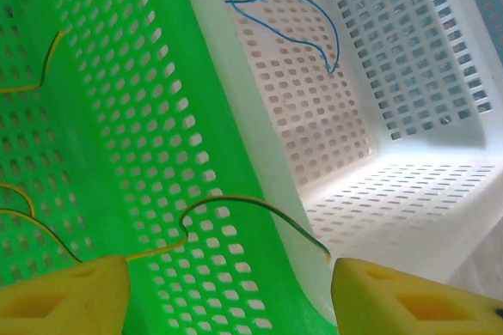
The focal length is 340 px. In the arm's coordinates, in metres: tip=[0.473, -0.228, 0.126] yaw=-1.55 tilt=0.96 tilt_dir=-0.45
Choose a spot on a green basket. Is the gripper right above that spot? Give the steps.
Green basket: at (114, 70)
Where the gripper would land: (123, 275)
Error right in the image: about -0.028 m
Error up in the image: about 0.088 m
Image right, in the arm's axes = (cos(yaw), sin(yaw)) = (cos(-1.55), sin(-1.55)) = (0.021, -1.000)
Image up, in the arm's axes = (-sin(yaw), cos(yaw)) = (1.000, 0.021)
Move = error right * image right + error up * image up = -0.028 * (0.021, -1.000) + 0.088 * (1.000, 0.021) = (0.087, 0.030) m
Goal = tip + move = (0.473, -0.228) + (0.087, 0.030) = (0.560, -0.198) m
Length of the move = sqrt(0.087^2 + 0.030^2) = 0.092 m
Lined up (within 0.02 m)? 0.092 >= 0.02, so no
